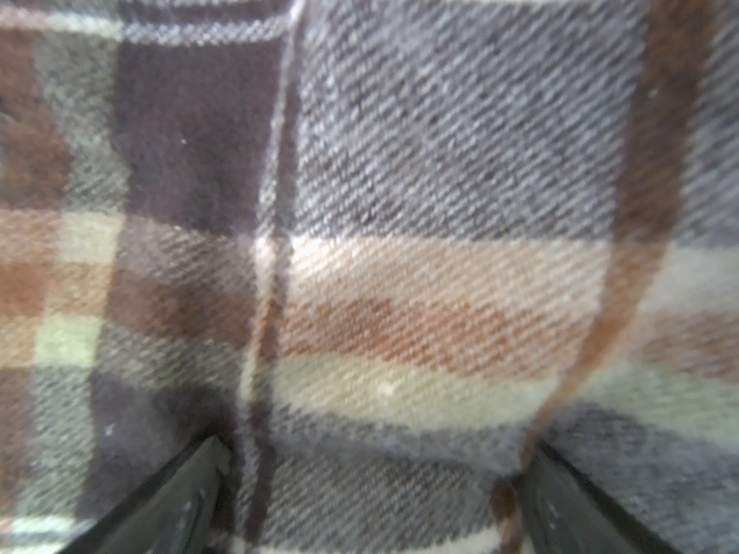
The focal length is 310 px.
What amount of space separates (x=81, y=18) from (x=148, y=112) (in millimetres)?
24

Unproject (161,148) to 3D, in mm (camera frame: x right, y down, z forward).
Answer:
(-50, -29, 75)

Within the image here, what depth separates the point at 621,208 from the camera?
0.062 meters

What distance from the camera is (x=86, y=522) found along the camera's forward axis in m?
0.087

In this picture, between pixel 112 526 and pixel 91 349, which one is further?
pixel 91 349

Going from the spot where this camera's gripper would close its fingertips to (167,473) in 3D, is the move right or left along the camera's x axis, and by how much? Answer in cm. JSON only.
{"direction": "left", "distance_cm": 5.0}

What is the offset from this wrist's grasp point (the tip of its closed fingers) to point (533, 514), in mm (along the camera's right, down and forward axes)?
(46, 12, -8)

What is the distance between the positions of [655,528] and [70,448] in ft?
0.515

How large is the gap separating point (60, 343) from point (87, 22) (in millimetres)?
74

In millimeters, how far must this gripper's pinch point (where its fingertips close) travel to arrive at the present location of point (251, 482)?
35

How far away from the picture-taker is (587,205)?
2.47 inches

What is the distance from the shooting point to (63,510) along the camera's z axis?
8.7 cm

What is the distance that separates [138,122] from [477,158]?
0.080 meters

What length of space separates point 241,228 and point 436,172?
45 millimetres

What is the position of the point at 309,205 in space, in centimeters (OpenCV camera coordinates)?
(-1.3, -1.5, 6.7)

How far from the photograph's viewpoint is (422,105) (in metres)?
0.062

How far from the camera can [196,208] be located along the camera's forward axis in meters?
0.074

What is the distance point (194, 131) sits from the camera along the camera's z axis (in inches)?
2.88

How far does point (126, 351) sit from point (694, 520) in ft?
0.493

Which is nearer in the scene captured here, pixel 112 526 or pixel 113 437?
pixel 112 526

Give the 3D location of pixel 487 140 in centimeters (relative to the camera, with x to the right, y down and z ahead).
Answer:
(2.4, -2.6, 6.3)

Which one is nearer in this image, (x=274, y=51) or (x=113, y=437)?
(x=274, y=51)

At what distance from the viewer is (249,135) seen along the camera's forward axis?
7.0 cm

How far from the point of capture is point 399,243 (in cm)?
6.8
